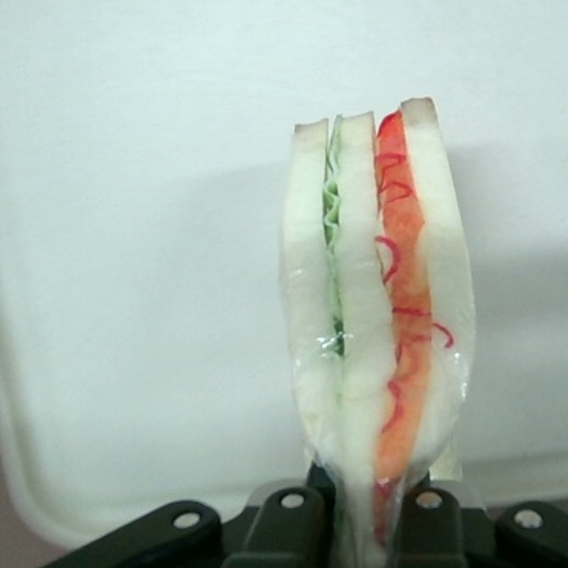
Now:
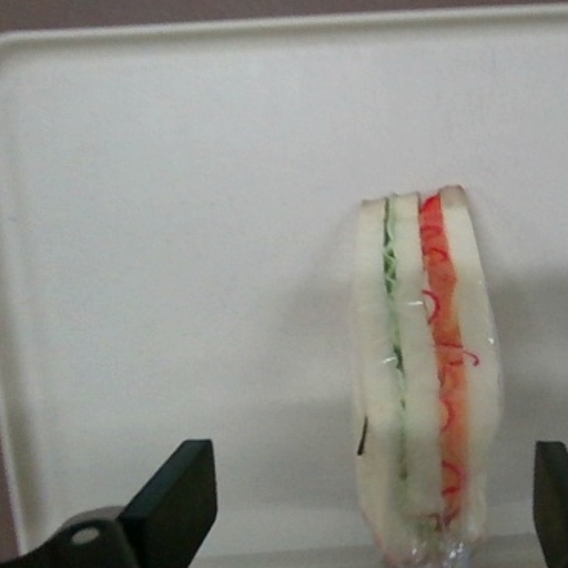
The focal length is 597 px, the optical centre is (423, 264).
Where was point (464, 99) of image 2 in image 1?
[443, 4]
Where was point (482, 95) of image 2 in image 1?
[462, 0]
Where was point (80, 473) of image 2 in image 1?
[71, 405]
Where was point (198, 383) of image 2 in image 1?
[185, 309]
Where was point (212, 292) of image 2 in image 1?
[194, 216]
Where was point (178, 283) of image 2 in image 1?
[159, 207]
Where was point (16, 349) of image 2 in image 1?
out of view
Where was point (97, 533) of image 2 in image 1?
on the gripper
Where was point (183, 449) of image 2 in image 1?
on the gripper
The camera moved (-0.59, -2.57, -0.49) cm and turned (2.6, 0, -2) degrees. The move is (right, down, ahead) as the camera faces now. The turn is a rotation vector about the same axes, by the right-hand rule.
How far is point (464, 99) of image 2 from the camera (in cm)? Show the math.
Match in image 1: (443, 4)
Lens distortion: small
Corrected for the turn = (443, 4) rotated by (-2.6, 0, 2) degrees = (451, 36)
Disparity in y = 36 - 99 = -63 px
Pixels from centre = 36 - 264 = -228 px
Depth = (focal length * move down - pixels from centre * move ahead) / disparity = (597 * (-2.57) - (-228) * (-0.49)) / (-63) = (-1534.29 - 111.72) / (-63) = -1646.01 / (-63) = 26.1 cm
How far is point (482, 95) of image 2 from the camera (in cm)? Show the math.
Match in image 1: (462, 0)
Lens distortion: small
Corrected for the turn = (462, 0) rotated by (-2.6, 0, 2) degrees = (470, 33)
Disparity in y = 33 - 95 = -62 px
Pixels from centre = 33 - 264 = -231 px
Depth = (focal length * move down - pixels from centre * move ahead) / disparity = (597 * (-2.57) - (-231) * (-0.49)) / (-62) = (-1534.29 - 113.19) / (-62) = -1647.48 / (-62) = 26.6 cm
